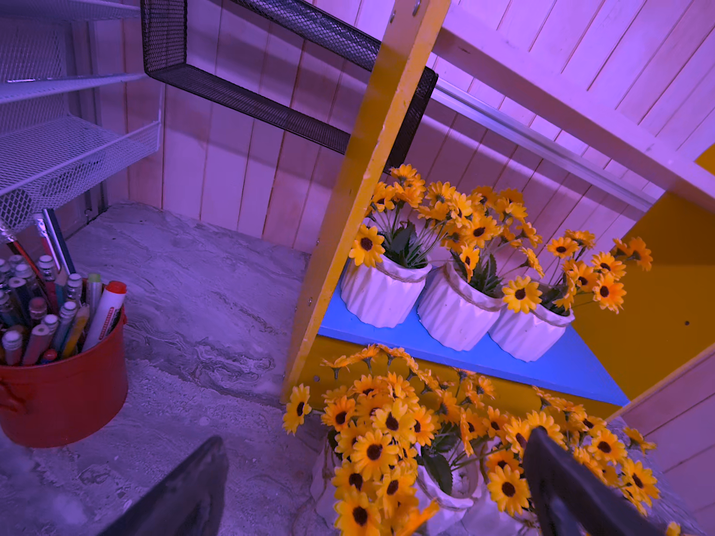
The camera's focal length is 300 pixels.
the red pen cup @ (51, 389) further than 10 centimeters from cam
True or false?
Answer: True.
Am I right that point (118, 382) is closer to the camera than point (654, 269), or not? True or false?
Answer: True.
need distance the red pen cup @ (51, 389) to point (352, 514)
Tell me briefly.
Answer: The red pen cup @ (51, 389) and point (352, 514) sit about 25.1 centimeters from each other.
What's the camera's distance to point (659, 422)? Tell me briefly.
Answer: Relative to the camera, point (659, 422) sits at a depth of 62.9 centimeters.
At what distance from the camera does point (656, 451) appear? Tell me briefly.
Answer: Point (656, 451) lies at roughly 62.3 centimeters from the camera.
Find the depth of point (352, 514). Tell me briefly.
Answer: Seen from the camera, point (352, 514) lies at a depth of 20.3 centimeters.
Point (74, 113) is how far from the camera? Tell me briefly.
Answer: Point (74, 113) lies at roughly 47.6 centimeters from the camera.
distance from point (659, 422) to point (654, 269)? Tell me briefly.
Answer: The straight-line distance between point (659, 422) and point (654, 269) is 44.0 centimeters.
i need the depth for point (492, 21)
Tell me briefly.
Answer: Point (492, 21) sits 47.0 centimeters from the camera.
